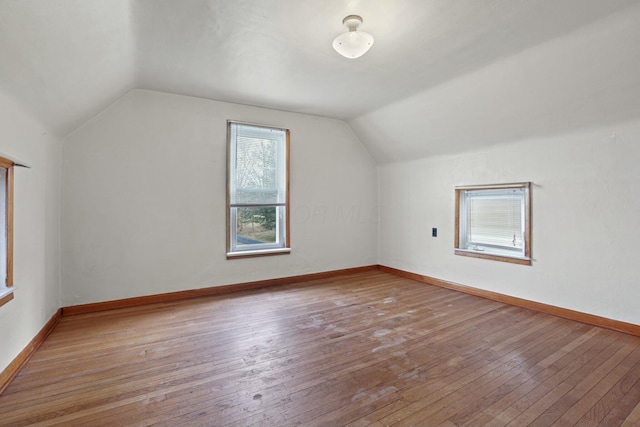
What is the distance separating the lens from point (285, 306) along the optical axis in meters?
3.46

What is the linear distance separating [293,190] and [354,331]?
2.36 metres

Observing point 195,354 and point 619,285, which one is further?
point 619,285

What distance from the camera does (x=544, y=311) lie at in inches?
127

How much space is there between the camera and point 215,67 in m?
2.93

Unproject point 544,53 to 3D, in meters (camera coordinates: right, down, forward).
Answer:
(1.88, -1.34, 2.52)

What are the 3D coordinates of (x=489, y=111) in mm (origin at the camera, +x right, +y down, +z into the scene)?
(1871, -1126, 3324)

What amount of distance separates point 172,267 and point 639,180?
4.82m

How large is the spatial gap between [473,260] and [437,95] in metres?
2.15

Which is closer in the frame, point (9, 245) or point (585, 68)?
point (9, 245)

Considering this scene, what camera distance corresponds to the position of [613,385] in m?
1.94

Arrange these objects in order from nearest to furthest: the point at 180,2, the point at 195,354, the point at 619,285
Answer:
the point at 180,2 < the point at 195,354 < the point at 619,285

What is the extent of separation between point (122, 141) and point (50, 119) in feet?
2.76

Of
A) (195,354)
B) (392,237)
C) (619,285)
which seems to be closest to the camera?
(195,354)

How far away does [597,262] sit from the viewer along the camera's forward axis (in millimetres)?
2900

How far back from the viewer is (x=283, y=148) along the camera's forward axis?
4.42 metres

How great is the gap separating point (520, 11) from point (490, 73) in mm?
903

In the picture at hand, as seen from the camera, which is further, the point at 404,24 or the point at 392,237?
the point at 392,237

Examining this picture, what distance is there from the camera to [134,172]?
346 cm

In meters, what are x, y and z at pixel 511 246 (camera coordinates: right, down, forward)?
(2.35, 0.41, 3.70)

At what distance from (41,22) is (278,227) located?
3269 millimetres

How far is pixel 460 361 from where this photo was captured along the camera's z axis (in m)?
2.23

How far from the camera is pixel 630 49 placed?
7.34 feet
